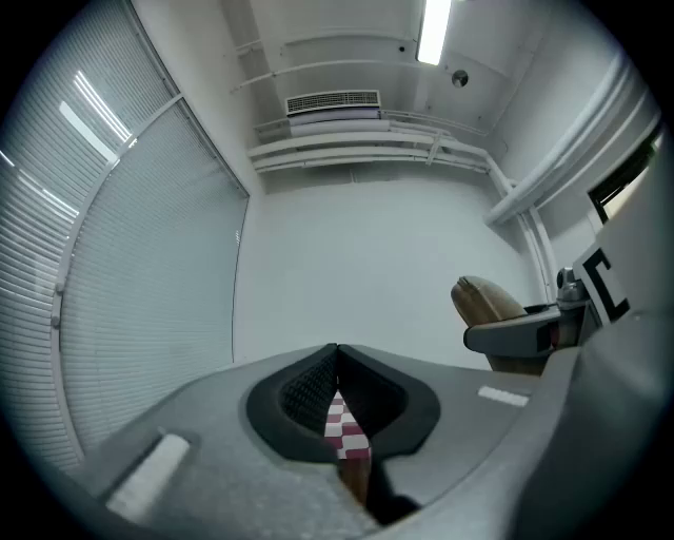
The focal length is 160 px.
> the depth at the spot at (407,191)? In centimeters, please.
About 168.0 cm.
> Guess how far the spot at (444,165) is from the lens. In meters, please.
It's roughly 1.839 m from the lens.
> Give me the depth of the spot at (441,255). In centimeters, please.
Estimated at 143.1 cm.
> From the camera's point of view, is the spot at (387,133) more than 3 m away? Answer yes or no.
no
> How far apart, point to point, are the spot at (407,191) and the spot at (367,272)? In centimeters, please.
It comes to 112.9 cm.
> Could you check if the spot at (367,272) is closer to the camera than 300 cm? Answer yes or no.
yes
